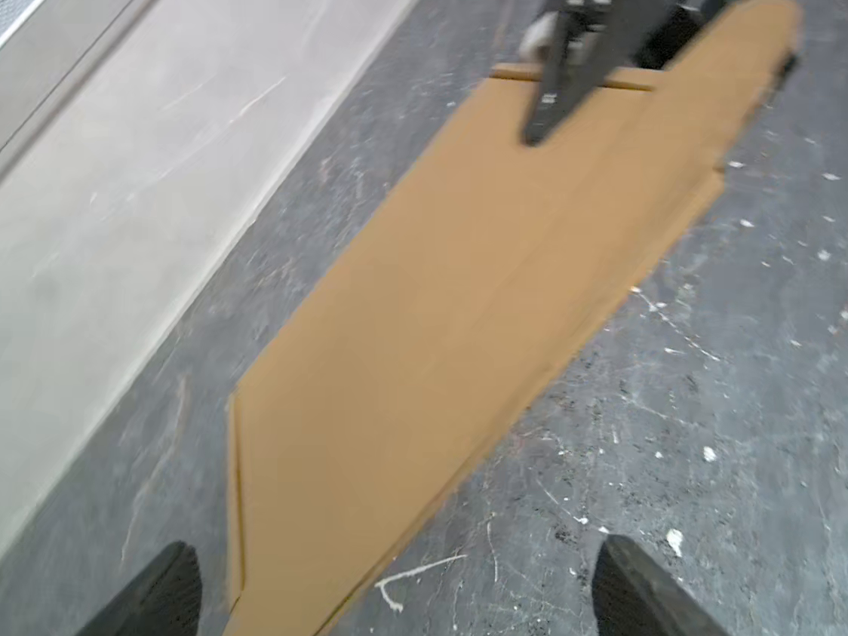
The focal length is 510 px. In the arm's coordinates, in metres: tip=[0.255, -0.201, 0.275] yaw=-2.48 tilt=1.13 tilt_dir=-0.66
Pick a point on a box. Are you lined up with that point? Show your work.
Box: at (457, 293)
Where the gripper would land if lowered straight down: (605, 629)
Error right in the image ≈ -0.013 m
Error up in the image ≈ 0.114 m
Image right, in the arm's axes = (cos(yaw), sin(yaw)) = (cos(-2.48), sin(-2.48)) = (-0.789, -0.614)
Image up, in the arm's axes = (-sin(yaw), cos(yaw)) = (0.614, -0.789)
Move = error right * image right + error up * image up = -0.013 * (-0.789, -0.614) + 0.114 * (0.614, -0.789) = (0.080, -0.082) m
New position = tip + move = (0.255, -0.201) + (0.080, -0.082) = (0.335, -0.283) m
Length of the move = sqrt(0.080^2 + (-0.082)^2) = 0.115 m
Lined up (within 0.02 m)? 0.115 >= 0.02, so no
